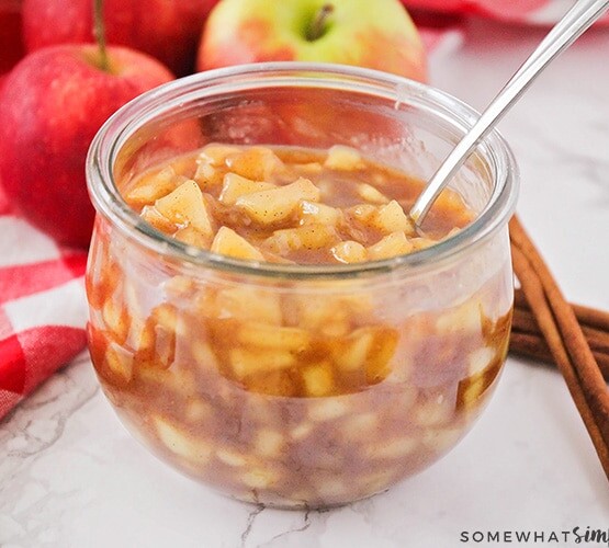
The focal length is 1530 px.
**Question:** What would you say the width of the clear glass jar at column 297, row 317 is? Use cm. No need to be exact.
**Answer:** 10 cm

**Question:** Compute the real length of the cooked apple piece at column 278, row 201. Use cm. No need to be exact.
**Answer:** 2 cm

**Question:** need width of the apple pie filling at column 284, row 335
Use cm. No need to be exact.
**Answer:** 10 cm

